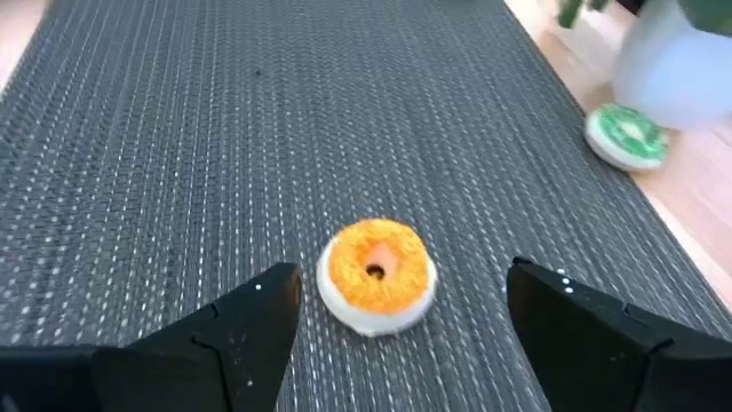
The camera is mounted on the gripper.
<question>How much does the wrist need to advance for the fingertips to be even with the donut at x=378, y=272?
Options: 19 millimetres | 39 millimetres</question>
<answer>39 millimetres</answer>
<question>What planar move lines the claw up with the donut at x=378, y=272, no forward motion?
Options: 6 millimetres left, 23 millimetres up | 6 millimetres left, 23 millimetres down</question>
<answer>6 millimetres left, 23 millimetres down</answer>
